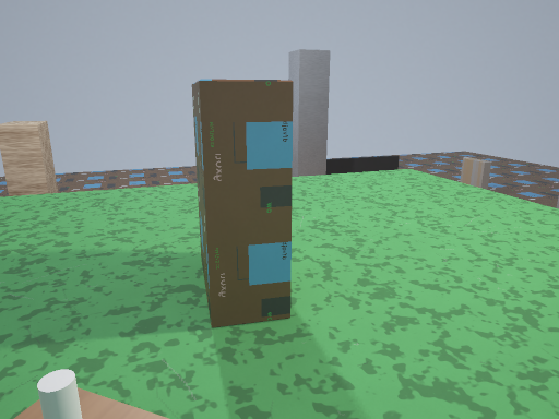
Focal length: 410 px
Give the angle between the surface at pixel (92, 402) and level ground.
0°
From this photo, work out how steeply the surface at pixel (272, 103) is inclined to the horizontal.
90°
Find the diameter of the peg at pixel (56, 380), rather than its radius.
0.008 m
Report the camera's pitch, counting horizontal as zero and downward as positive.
16°
